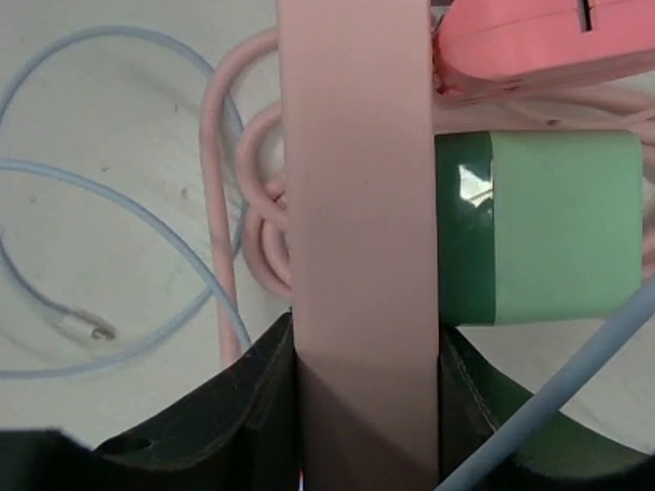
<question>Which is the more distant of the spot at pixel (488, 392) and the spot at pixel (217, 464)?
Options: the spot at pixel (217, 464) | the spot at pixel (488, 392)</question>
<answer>the spot at pixel (488, 392)</answer>
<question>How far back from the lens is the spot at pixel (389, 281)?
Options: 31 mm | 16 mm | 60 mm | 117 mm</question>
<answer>117 mm</answer>
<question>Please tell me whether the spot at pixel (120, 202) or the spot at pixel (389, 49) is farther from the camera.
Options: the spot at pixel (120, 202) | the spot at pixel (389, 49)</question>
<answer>the spot at pixel (120, 202)</answer>
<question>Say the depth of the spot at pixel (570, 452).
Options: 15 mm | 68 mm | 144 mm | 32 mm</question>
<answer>68 mm</answer>
